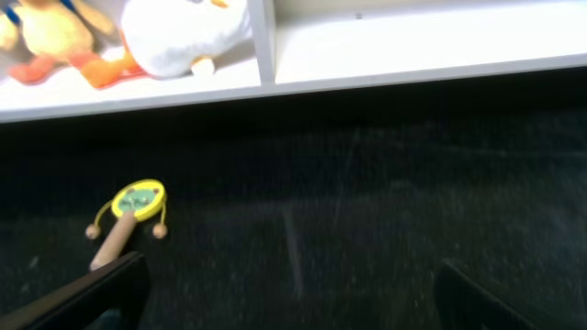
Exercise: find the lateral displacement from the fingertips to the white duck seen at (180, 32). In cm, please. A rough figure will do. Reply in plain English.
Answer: Best guess: 11cm left.
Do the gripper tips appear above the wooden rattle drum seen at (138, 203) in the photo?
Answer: No.
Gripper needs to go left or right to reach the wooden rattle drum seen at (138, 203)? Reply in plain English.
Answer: The answer is left.
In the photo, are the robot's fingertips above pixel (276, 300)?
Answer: Yes.
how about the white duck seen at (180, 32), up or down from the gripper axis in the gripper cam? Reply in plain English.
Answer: Direction: up.
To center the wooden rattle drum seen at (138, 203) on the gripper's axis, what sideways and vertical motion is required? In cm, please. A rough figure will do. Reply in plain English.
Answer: Shift 15cm left and 9cm down.
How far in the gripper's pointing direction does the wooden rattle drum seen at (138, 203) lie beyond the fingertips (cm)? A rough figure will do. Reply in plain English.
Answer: 16cm.
